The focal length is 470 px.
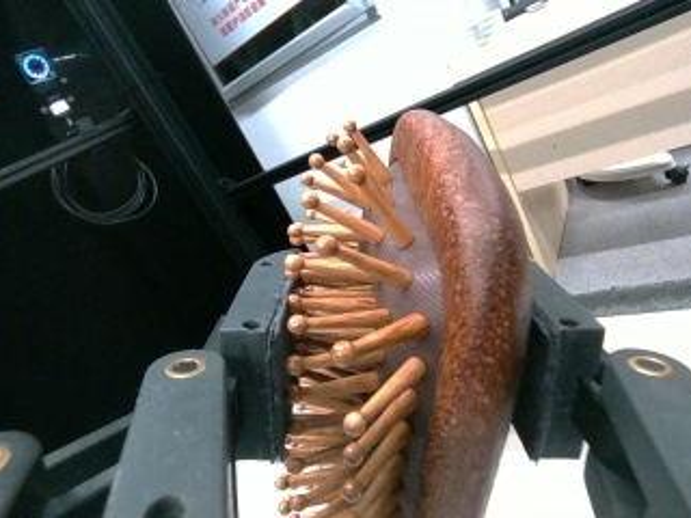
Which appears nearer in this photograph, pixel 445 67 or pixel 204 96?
pixel 445 67

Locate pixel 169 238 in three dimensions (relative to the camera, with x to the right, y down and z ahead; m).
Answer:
(-0.525, -0.061, 1.408)

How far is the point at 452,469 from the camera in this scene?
71mm

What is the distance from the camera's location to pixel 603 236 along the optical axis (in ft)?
4.840

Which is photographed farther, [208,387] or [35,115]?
[35,115]

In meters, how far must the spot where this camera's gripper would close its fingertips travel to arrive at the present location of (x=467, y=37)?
1.189

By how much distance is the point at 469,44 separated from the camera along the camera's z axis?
1.136m

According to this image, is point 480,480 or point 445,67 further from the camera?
point 445,67

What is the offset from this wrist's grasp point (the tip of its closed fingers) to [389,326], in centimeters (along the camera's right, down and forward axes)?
(-0.2, 0.6, -2.9)

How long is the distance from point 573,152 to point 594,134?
0.065 meters

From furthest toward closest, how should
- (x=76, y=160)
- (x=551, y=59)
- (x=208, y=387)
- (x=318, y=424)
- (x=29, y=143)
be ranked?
(x=76, y=160) > (x=29, y=143) > (x=551, y=59) > (x=318, y=424) > (x=208, y=387)

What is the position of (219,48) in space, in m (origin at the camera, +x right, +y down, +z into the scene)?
(-0.386, -0.645, 1.436)

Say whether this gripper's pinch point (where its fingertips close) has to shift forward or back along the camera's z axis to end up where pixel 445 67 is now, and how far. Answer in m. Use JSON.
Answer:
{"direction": "forward", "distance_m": 1.070}

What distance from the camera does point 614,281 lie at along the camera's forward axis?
4.184 feet

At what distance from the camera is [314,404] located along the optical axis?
0.091m

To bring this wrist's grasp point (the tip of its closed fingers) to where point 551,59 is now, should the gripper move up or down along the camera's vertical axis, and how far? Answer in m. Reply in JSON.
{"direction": "up", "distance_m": 0.362}

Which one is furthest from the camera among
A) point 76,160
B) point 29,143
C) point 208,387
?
point 76,160

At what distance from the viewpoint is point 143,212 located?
136.3 centimetres

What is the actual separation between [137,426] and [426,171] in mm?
66

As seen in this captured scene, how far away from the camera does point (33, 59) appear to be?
1.174 m

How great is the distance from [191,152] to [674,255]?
4.482ft

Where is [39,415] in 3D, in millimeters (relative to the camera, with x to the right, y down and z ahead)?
(-735, 377, 1130)

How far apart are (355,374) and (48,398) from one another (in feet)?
4.346

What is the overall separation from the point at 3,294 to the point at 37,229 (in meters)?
0.178

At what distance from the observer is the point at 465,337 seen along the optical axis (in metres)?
0.069

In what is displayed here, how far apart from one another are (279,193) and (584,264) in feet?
3.114

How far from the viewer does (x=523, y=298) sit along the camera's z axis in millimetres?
71
